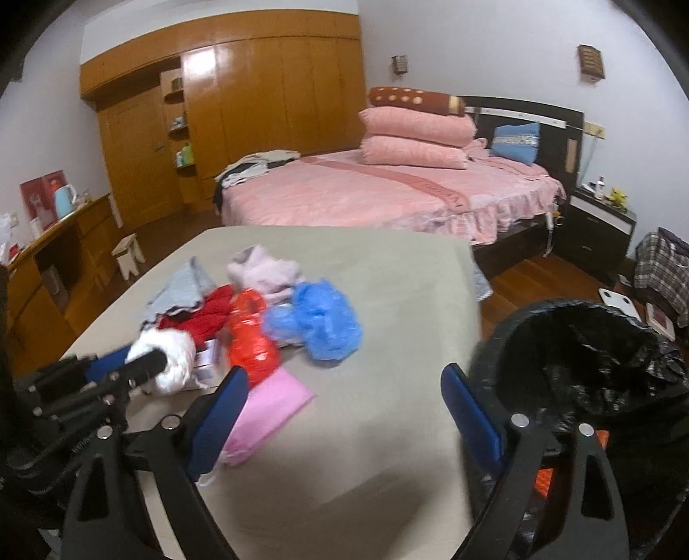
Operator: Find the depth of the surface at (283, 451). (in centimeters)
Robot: about 17 cm
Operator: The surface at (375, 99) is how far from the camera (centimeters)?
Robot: about 115 cm
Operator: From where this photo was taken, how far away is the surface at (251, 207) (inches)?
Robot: about 33 in
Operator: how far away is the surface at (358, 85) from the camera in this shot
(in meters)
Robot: about 2.78 m
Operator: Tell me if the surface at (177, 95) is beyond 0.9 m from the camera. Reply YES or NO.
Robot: YES
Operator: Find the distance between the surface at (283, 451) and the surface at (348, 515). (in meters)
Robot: about 0.07 m
